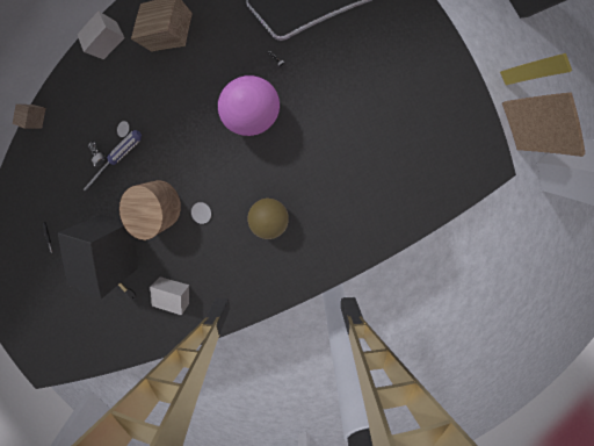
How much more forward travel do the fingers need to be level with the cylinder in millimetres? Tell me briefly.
The cylinder is 83 millimetres ahead.
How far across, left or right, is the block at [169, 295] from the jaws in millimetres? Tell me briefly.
Estimate: 145 millimetres to the left.
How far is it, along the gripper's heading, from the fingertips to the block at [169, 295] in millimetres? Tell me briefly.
Around 101 millimetres forward.
